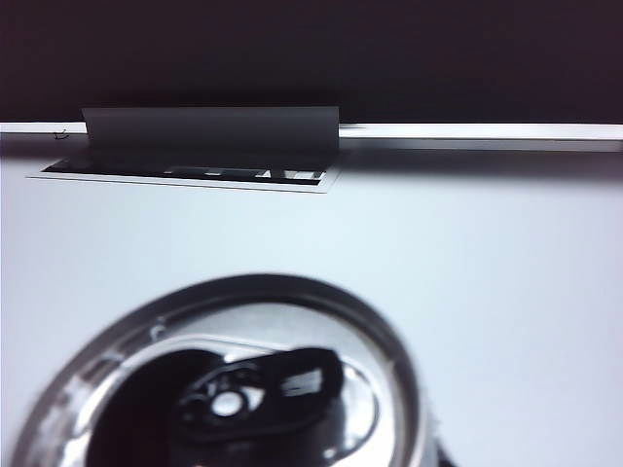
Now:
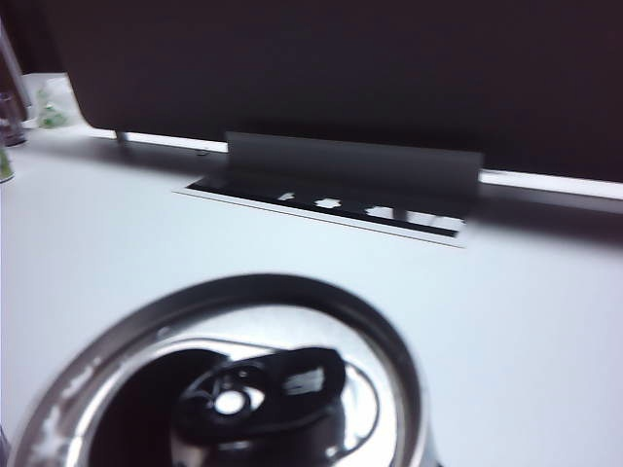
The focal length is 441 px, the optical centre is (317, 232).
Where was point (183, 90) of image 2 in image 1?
[28, 69]
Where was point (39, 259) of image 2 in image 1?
out of view
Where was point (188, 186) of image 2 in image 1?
[45, 169]
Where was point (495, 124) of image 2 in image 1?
[346, 78]
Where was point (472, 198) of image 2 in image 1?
[335, 151]
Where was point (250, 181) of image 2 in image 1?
[116, 157]
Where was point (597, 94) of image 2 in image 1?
[426, 43]
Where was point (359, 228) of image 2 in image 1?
[230, 188]
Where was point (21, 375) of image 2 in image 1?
out of view
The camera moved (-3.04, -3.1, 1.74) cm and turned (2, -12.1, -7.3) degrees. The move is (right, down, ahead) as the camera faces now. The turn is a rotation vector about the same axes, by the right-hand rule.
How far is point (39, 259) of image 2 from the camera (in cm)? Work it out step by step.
In image 1: out of view, so can't triangulate
Estimated depth ~ 45.9 cm
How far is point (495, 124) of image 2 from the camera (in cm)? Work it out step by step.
In image 1: (346, 78)
Lens distortion: small
Without the rotation = (346, 78) rotated by (-2, 12.1, 7.3) degrees = (461, 100)
Parallax in x = 461 - 495 = -34 px
Pixels from centre = 461 - 317 = 144 px
Depth = (focal length * move right - pixels from centre * move ahead) / parallax = (441 * (-3.04) - 144 * 1.74) / (-34) = (-1340.64 - 250.56) / (-34) = -1591.2 / (-34) = 46.8 cm
